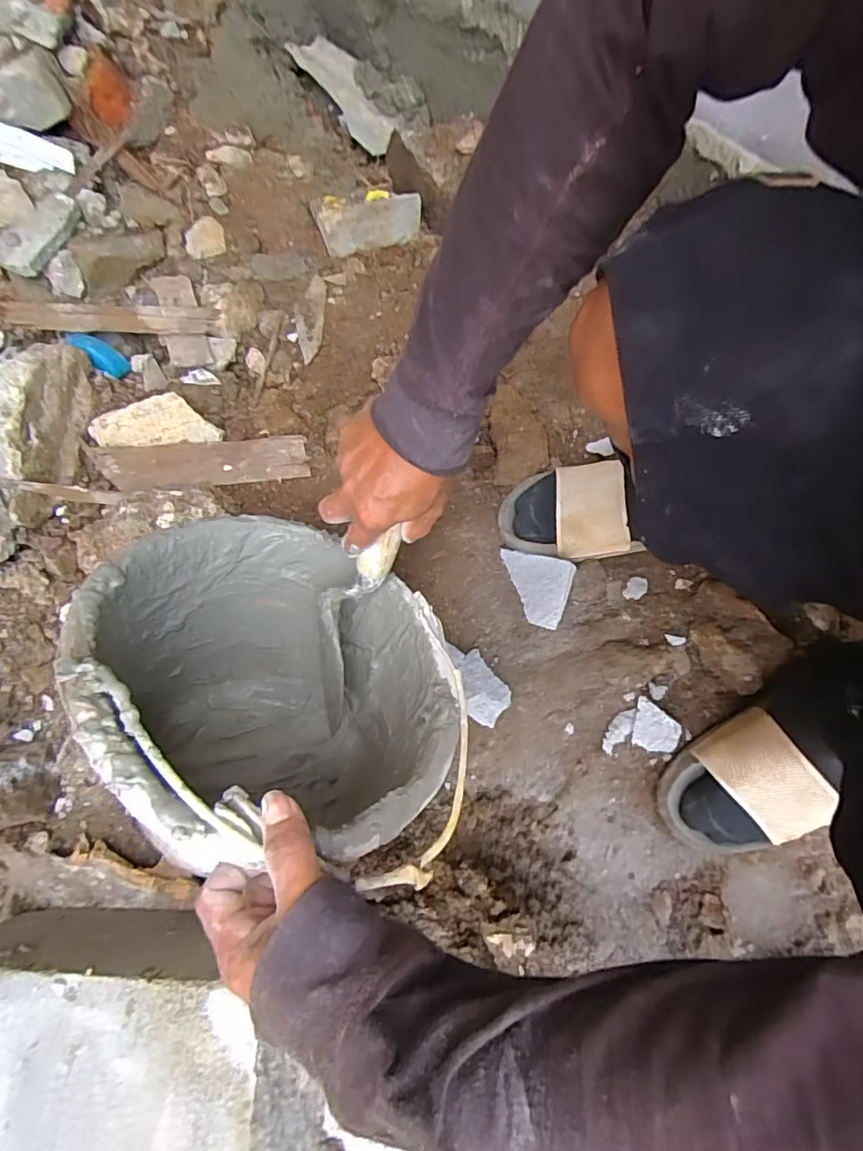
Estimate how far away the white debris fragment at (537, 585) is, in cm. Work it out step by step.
Opposite edges: (500, 555), (575, 573)
True span ~ 8.5 cm
Span in pixels = sqrt((575 - 500)**2 + (573 - 555)**2) = 77 px
Focal length ~ 550 px
Distance from the camera = focal length * true span / span in pixels = 550 * 8.5 / 77 = 60.7 cm
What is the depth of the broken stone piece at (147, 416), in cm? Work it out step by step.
Opposite edges: (91, 437), (221, 429)
True span ~ 13.8 cm
Span in pixels = sqrt((221 - 91)**2 + (437 - 429)**2) = 130 px
Distance from the camera = focal length * true span / span in pixels = 550 * 13.8 / 130 = 58.4 cm
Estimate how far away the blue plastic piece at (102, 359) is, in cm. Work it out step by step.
Opposite edges: (68, 333), (127, 376)
True span ~ 7.9 cm
Span in pixels = sqrt((127 - 68)**2 + (376 - 333)**2) = 73 px
Distance from the camera = focal length * true span / span in pixels = 550 * 7.9 / 73 = 59.5 cm
